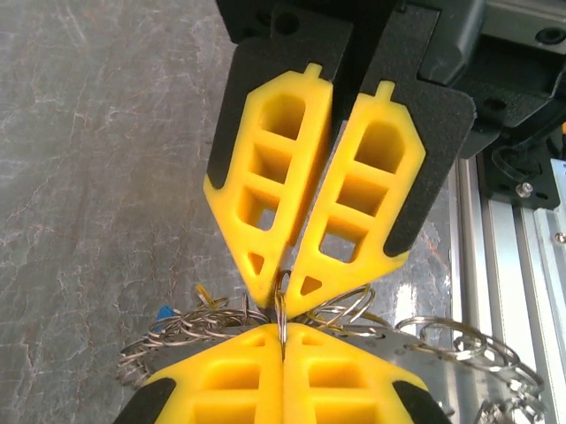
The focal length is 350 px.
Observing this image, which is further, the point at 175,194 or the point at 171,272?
the point at 175,194

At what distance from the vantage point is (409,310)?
0.855 ft

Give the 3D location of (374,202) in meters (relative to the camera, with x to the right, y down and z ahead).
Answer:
(0.026, -0.003, 0.093)

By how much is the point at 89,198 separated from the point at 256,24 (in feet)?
0.79

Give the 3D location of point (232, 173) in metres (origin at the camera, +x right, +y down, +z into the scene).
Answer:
(-0.012, -0.010, 0.093)

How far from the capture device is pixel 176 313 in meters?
0.23

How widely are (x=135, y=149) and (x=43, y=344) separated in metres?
0.17

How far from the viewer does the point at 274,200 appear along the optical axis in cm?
9.6

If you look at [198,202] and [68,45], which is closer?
[198,202]

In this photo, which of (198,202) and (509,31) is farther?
(198,202)

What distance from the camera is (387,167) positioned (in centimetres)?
9.3

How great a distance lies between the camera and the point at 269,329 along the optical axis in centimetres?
8.6

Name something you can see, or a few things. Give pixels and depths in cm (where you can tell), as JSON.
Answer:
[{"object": "keyring", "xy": [199, 320]}, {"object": "thin metal ring", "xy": [281, 309]}, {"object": "blue tag", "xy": [164, 312]}, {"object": "aluminium rail", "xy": [508, 256], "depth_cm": 29.3}]

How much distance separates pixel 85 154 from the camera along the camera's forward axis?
1.019 ft

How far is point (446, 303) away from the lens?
0.872 ft

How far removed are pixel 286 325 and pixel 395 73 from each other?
6.6 cm

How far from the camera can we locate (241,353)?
0.243 feet

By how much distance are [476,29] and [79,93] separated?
0.38 meters
